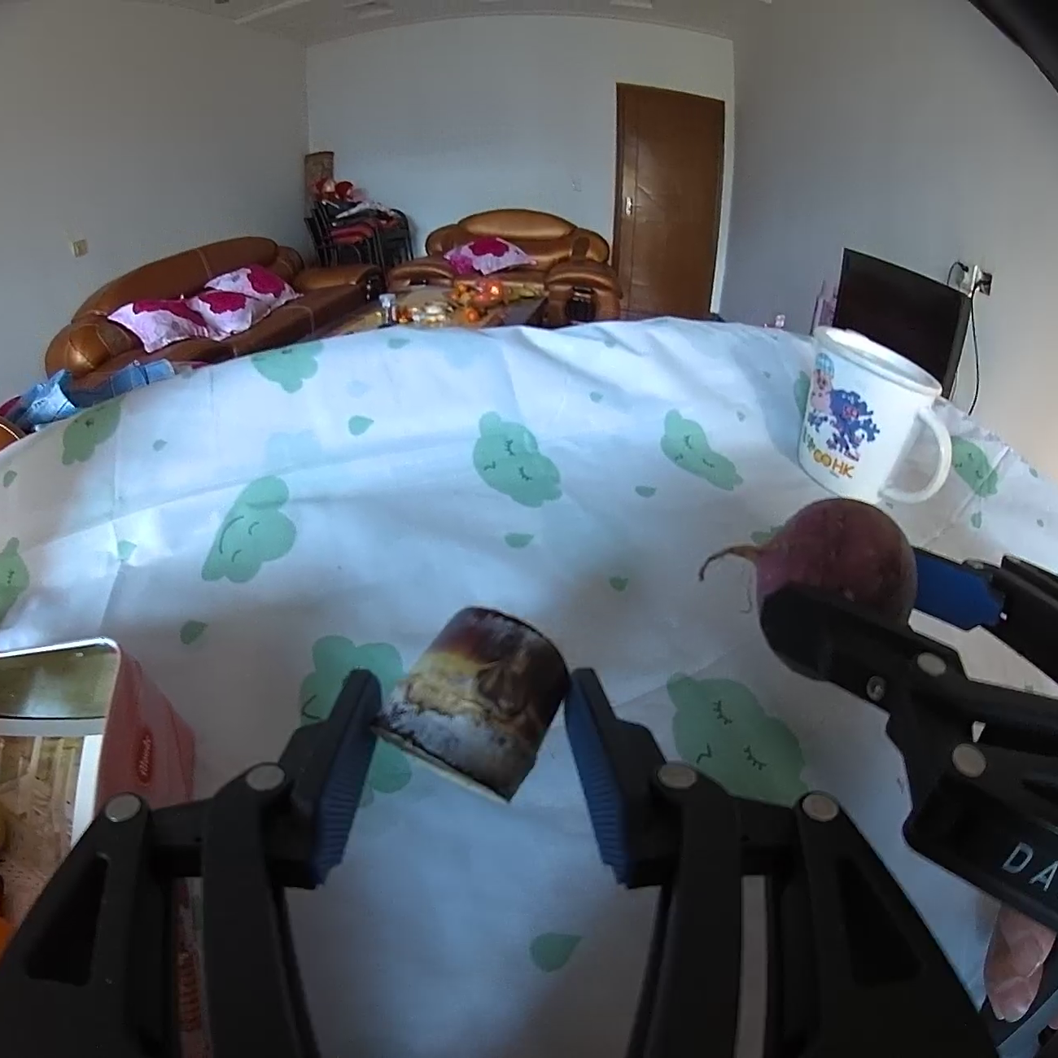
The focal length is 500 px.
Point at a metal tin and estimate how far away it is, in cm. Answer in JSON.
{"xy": [474, 706], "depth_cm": 9.4}
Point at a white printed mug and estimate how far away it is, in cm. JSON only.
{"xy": [867, 398], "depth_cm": 21.6}
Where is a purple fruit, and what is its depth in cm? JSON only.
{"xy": [841, 545], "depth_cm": 10.1}
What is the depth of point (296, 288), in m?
2.779
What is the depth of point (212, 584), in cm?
21.0
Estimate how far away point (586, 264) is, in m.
2.926
